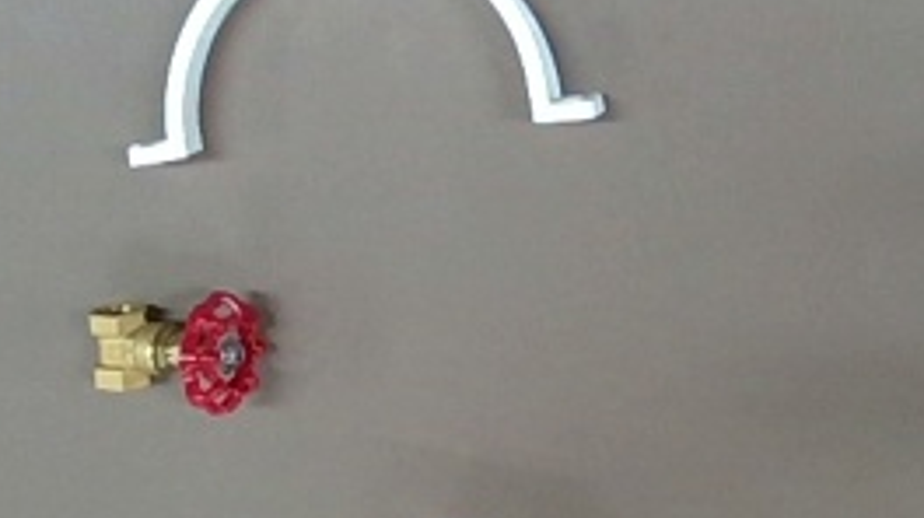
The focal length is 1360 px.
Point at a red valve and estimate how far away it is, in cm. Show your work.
Pixel: (222, 348)
Endpoints: (222, 292), (222, 414)
Apparent size = 414 - 292 = 122 px
Actual size ≈ 5.1 cm
Depth = focal length × actual size / apparent size = 1360 × 5.1 / 122 = 56.9 cm
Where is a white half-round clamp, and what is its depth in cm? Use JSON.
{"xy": [183, 89], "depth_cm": 56.2}
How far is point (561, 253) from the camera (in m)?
0.585
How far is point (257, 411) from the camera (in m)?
0.609
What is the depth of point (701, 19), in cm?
56.4
